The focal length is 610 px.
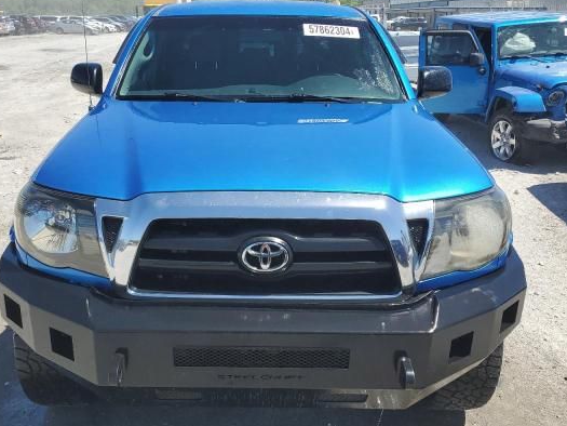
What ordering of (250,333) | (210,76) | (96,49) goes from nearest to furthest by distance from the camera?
(250,333)
(210,76)
(96,49)

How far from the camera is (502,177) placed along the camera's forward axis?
24.0 feet

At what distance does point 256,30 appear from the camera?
3.67 m

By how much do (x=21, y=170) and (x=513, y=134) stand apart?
19.9 ft

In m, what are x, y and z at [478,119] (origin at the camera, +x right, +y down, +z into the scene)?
(2.90, -1.39, 9.17)

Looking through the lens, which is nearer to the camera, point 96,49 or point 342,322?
point 342,322

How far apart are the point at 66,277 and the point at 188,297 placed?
473mm

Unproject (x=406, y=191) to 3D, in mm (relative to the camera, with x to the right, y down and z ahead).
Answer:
(435, -75, 2174)

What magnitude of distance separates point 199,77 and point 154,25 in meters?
0.65

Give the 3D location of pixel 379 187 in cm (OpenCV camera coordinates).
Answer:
(34, -9, 216)

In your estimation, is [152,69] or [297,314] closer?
[297,314]

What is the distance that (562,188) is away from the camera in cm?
688

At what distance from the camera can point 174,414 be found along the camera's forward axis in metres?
2.94

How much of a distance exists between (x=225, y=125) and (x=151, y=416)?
4.69 ft

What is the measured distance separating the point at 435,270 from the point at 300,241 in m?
0.51

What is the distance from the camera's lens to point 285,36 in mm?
3683

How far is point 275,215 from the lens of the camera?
2.04 m

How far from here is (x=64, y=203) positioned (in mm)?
2192

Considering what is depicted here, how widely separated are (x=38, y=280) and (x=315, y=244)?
102 centimetres

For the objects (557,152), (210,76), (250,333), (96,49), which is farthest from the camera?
(96,49)

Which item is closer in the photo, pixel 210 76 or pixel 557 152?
pixel 210 76

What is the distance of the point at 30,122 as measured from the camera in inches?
392

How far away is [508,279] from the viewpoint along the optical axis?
2.33 m
